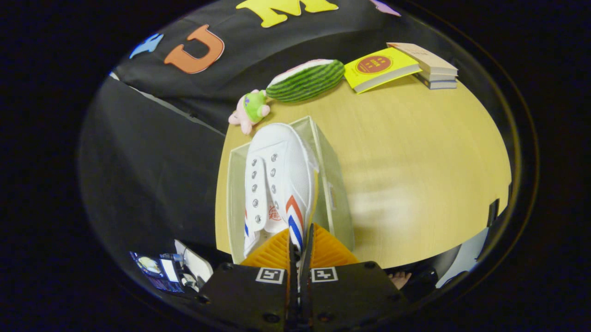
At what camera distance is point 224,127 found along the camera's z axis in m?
0.867

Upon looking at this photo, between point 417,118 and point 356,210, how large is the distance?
0.325 metres

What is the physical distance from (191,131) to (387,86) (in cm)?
104.4

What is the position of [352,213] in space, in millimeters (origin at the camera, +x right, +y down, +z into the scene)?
(112, 113, 290)

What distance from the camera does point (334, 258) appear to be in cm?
7.9

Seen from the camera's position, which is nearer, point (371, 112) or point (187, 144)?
point (371, 112)

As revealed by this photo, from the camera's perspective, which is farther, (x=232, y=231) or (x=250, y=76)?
(x=250, y=76)

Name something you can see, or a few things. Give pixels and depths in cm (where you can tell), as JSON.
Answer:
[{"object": "watermelon cushion", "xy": [306, 79], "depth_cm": 37.0}, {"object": "clear storage box", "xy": [333, 184]}, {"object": "small plush toy", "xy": [250, 109], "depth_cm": 46.3}]

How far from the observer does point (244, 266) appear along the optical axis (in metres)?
0.061

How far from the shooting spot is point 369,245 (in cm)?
24.3

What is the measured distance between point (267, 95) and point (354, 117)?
0.325 metres

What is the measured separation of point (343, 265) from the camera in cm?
6.2

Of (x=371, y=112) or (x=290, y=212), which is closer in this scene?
(x=290, y=212)

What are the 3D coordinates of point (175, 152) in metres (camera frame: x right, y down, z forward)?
(-0.740, -0.105, 0.644)

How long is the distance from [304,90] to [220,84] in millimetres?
472

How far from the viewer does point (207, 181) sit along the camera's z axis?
84.9cm

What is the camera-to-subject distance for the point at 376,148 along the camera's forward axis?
31.9cm

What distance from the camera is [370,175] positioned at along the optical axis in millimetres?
302
